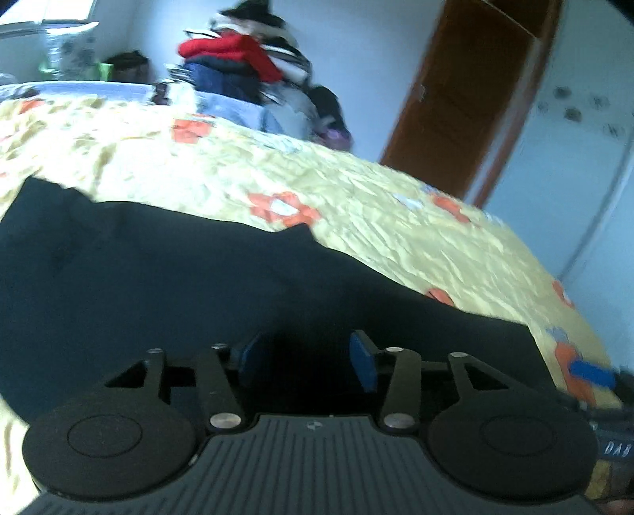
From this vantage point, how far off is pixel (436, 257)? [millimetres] 373
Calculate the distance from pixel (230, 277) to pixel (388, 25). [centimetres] 255.4
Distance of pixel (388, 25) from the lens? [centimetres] 173.0
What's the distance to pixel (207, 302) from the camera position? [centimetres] 17.1
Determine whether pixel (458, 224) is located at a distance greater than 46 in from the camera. no
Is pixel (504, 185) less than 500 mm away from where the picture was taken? no
